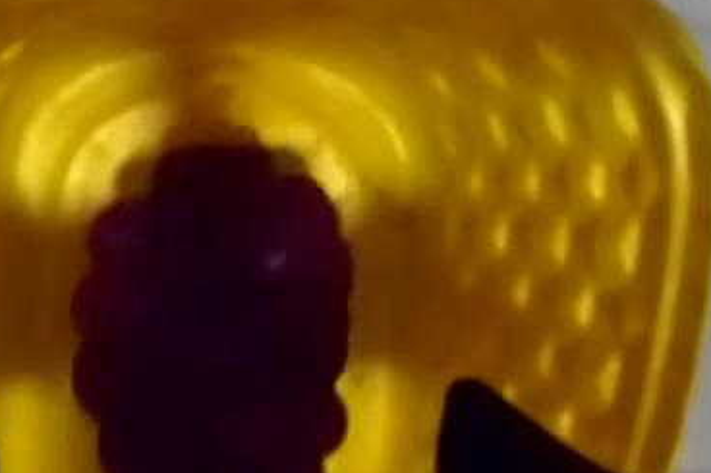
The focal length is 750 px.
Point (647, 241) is 82 millimetres above the table.
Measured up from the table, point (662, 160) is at 88 millimetres.
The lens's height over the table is 223 millimetres.
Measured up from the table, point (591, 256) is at 63 millimetres.
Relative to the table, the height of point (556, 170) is 53 millimetres.
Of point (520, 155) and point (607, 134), point (520, 155) is lower.
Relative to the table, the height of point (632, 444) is 86 millimetres.
